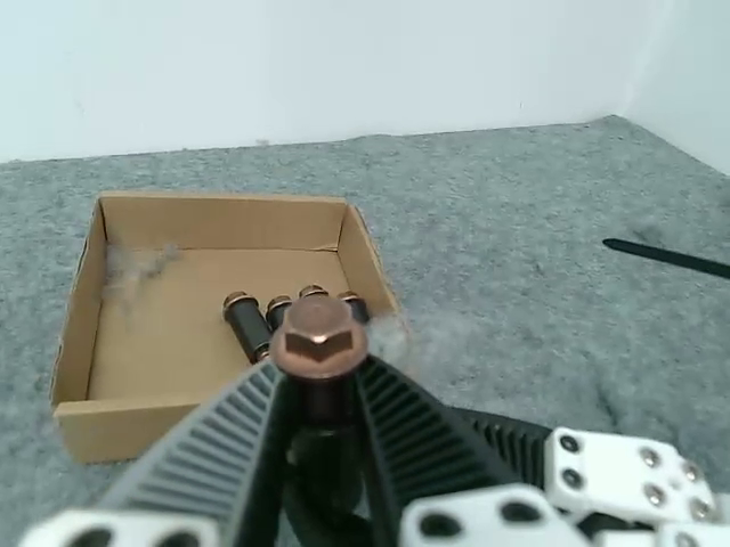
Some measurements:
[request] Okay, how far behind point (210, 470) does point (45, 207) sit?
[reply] Approx. 0.293 m
